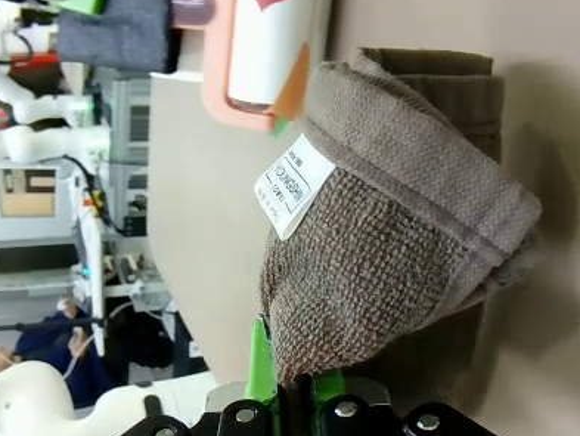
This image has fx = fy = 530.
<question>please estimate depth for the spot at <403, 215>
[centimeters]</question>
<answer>approx. 11.5 cm</answer>
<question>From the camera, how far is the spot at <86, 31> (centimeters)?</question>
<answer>approx. 33.0 cm</answer>
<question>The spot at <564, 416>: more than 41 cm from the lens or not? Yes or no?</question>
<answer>no</answer>
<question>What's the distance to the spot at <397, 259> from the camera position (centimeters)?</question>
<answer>approx. 11.5 cm</answer>
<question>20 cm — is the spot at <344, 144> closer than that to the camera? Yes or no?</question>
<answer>yes</answer>
